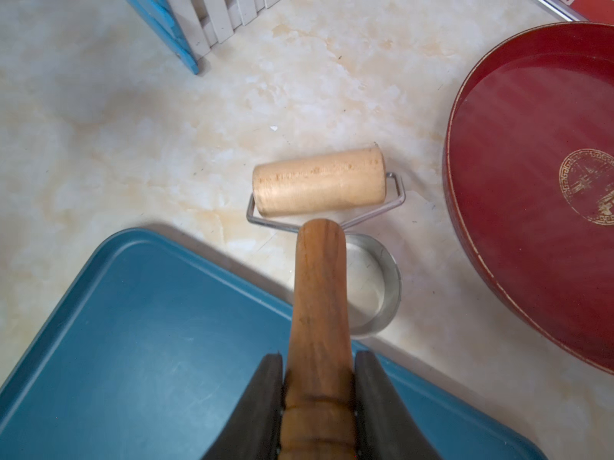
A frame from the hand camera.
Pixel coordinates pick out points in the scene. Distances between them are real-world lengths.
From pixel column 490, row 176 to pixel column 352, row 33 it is 20.1 cm.
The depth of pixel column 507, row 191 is 23.2 cm.
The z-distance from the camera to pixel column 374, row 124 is 25.1 cm.
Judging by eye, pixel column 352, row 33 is 27.5 cm from the camera.
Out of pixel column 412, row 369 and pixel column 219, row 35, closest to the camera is pixel column 412, row 369.
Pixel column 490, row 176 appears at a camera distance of 23.5 cm.
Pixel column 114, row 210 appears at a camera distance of 23.4 cm.
